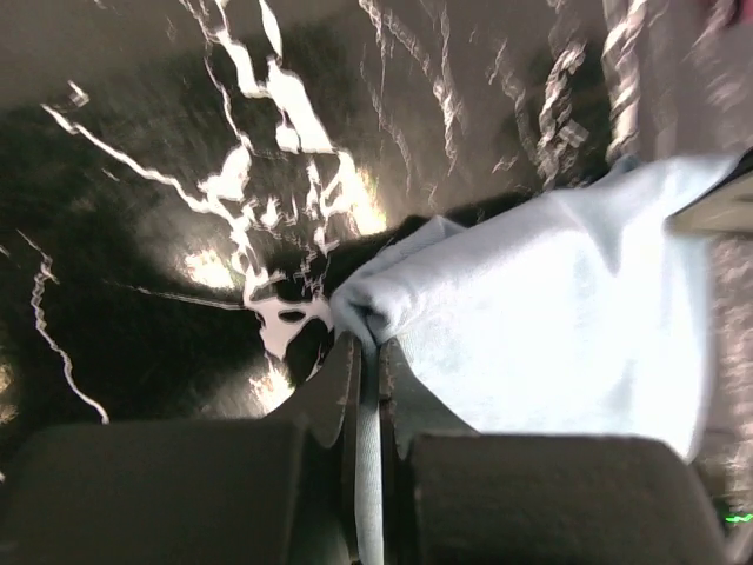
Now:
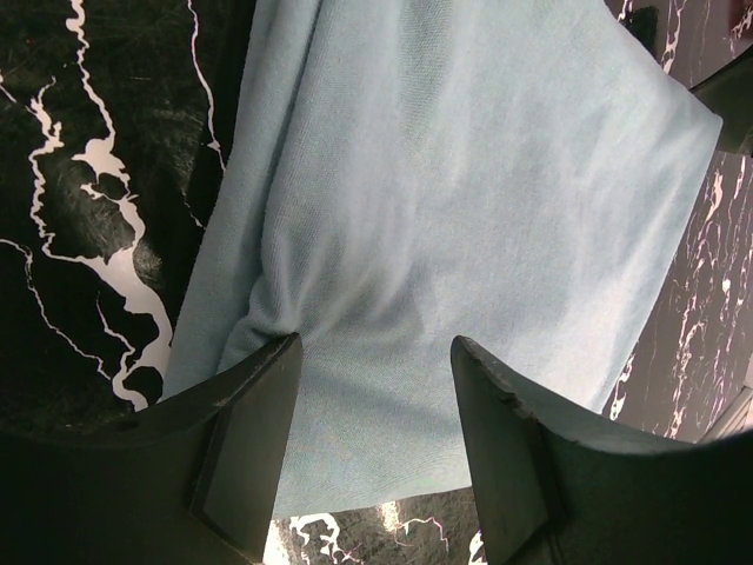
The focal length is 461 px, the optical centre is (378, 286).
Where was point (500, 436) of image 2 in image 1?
on the gripper
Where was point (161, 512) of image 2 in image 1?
on the gripper
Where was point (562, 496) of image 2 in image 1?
on the gripper
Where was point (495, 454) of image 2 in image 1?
on the gripper
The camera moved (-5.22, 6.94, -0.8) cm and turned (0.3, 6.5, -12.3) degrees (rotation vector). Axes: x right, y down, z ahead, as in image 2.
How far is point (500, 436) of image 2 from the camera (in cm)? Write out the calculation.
In image 1: it moves with the camera, so can't triangulate
Estimated depth ≈ 9.6 cm
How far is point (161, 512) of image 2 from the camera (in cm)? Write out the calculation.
In image 1: it moves with the camera, so can't triangulate
Estimated depth ≈ 6.2 cm
